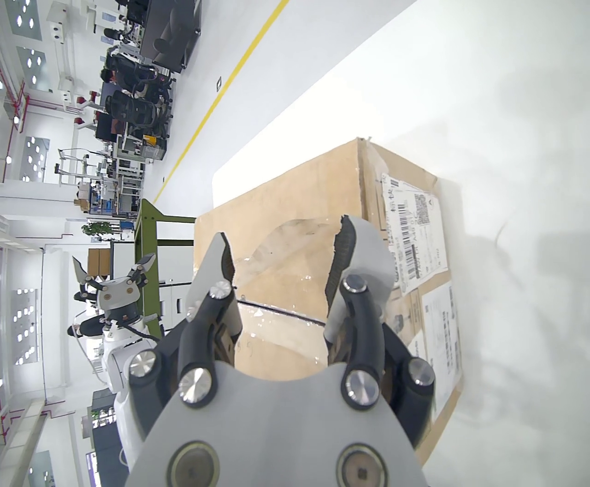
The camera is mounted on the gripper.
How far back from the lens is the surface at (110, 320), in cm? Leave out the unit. 40.5
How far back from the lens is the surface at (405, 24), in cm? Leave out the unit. 25.1
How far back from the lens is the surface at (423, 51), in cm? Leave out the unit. 23.8
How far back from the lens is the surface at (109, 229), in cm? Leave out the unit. 566.0
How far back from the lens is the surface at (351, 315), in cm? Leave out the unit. 7.8
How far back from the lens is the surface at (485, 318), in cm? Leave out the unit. 20.6
